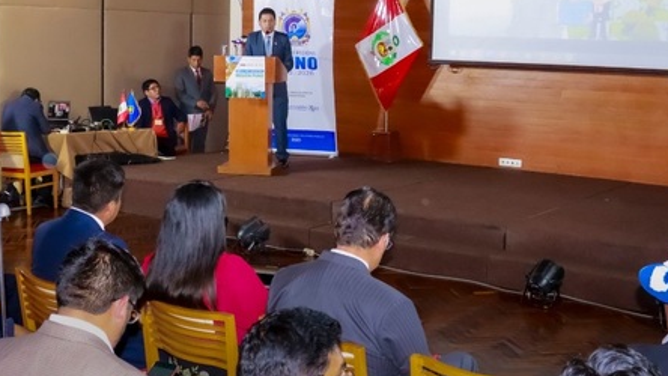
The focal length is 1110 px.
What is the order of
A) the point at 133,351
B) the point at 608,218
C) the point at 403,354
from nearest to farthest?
the point at 403,354
the point at 133,351
the point at 608,218

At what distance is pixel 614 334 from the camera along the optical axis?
20.0 feet

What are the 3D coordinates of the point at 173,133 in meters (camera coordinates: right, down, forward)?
(-1.60, -0.55, 11.13)

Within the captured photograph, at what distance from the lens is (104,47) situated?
11187mm

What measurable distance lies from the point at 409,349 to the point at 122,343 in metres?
1.23

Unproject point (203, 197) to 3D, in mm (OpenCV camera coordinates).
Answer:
(-441, 33, 3769)

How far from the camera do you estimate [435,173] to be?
9774 mm

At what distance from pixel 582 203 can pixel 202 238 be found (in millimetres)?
5115

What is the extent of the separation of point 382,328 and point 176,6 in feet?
30.3

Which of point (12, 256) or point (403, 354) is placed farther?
point (12, 256)

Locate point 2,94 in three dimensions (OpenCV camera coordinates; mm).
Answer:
(-3033, -860, 10214)

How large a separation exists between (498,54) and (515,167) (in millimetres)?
1056

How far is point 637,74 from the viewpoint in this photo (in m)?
9.36

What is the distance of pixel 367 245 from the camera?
353 cm

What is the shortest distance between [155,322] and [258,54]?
20.4 ft

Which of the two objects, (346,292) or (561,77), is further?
(561,77)

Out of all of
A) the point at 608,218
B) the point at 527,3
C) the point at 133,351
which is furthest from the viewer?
the point at 527,3

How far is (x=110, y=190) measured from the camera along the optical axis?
4256mm

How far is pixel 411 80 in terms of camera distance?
35.4ft

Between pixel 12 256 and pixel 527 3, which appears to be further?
pixel 527 3

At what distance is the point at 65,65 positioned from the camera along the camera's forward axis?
1076 cm

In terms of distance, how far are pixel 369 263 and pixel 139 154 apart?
7067mm

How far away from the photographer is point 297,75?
1083 cm
